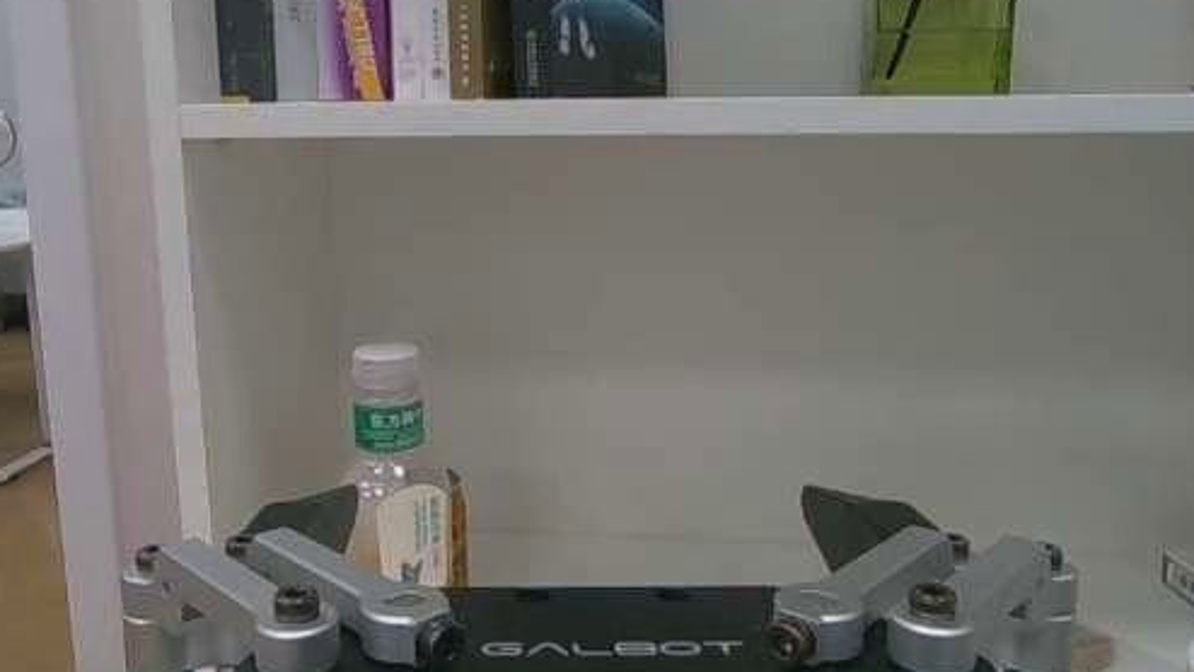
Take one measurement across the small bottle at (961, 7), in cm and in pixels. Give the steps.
Real size ~ 9.3 cm
Edges: (868, 7), (1013, 7)
Size in pixels = 1013 - 868 = 145 px
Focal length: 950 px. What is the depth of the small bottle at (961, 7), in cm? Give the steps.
Depth = focal length * real size / size in pixels = 950 * 9.3 / 145 = 60.9 cm
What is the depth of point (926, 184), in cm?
69.6
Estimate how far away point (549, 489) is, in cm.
77.2
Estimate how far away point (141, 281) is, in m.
0.699
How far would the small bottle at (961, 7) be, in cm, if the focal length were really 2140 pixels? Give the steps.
Depth = focal length * real size / size in pixels = 2140 * 9.3 / 145 = 137.3 cm
